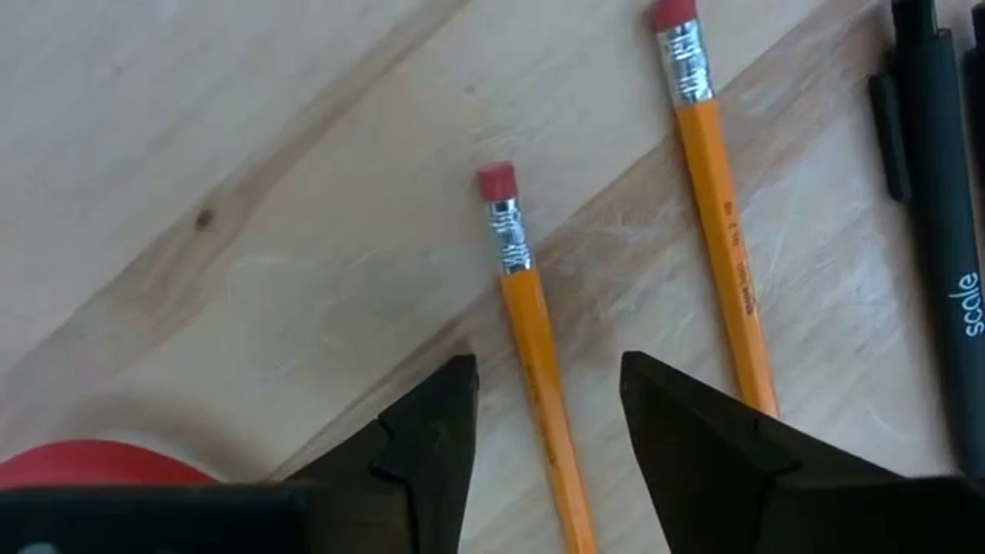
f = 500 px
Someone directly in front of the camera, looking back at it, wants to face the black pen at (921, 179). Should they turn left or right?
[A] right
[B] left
B
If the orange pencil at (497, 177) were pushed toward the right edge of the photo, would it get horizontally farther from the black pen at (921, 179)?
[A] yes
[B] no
B
